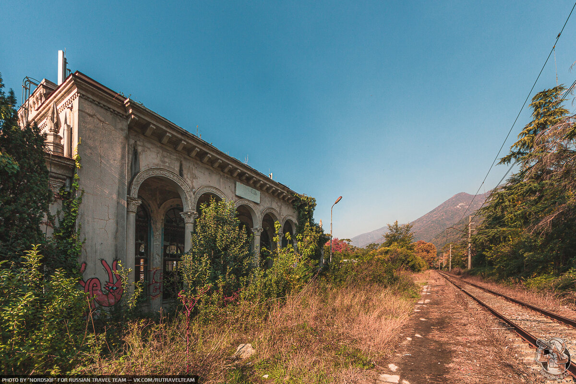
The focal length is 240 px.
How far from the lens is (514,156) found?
1977 centimetres

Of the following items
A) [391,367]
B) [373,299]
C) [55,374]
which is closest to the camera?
[55,374]

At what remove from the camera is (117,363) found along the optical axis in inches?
115

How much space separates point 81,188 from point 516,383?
30.8 feet

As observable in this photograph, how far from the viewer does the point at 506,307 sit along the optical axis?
31.0ft

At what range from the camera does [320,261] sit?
656 inches

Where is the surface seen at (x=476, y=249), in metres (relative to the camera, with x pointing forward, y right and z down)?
(25.91, 20.28, 6.22)

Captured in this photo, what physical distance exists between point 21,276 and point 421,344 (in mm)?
7665

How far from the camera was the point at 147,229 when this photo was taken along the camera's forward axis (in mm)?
10188

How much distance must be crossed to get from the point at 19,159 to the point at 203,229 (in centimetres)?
399

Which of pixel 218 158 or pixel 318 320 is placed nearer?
pixel 318 320

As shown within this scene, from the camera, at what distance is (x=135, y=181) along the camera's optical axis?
7199 mm

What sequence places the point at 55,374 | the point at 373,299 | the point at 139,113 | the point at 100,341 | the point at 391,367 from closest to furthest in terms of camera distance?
the point at 55,374
the point at 100,341
the point at 391,367
the point at 139,113
the point at 373,299

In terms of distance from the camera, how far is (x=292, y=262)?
8000mm

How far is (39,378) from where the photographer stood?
265 cm

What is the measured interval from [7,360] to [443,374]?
19.8 feet

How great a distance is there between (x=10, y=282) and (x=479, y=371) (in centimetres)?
710

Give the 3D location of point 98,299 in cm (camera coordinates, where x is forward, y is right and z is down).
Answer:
(586, -461, 261)

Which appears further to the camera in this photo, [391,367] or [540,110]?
[540,110]

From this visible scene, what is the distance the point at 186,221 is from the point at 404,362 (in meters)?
7.52

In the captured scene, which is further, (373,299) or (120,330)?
(373,299)

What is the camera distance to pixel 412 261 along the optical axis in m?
28.8

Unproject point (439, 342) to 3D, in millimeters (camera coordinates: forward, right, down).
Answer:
(5797, 3658, 3635)
